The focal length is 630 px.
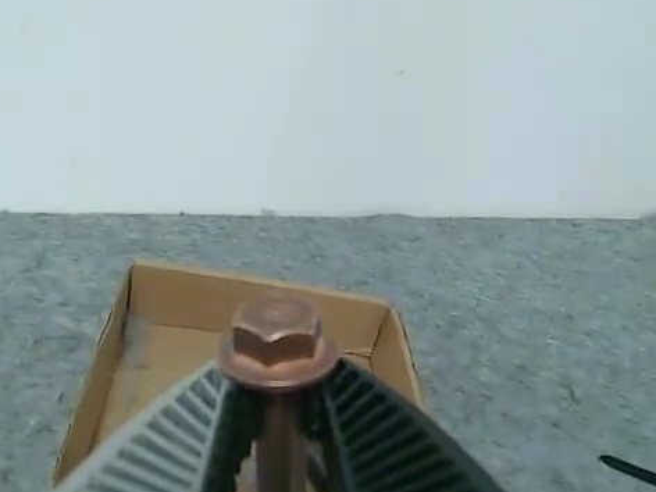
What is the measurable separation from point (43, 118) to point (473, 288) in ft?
1.196

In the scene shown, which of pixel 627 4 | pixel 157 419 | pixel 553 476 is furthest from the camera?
pixel 627 4

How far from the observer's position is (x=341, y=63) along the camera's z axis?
0.509m

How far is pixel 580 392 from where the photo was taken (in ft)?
1.485

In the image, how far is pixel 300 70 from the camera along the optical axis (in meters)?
0.500

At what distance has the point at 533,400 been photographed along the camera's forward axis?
0.434 m

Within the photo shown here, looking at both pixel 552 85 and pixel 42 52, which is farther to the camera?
pixel 552 85

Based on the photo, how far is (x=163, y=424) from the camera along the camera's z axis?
10.0 centimetres

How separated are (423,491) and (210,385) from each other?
4.3 centimetres

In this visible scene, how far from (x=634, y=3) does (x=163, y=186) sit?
450 mm

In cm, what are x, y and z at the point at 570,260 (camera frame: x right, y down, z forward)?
(24.4, 1.5, 63.0)

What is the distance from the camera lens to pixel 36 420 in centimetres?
31.9

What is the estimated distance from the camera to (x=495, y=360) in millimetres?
464

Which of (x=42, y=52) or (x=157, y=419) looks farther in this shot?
(x=42, y=52)

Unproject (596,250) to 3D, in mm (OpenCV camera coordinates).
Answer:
(285, 5, 665)

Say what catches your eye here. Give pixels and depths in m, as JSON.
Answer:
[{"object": "copper bolt", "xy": [280, 343], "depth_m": 0.108}]

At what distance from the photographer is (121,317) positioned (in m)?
0.371

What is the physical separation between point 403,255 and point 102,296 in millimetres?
266
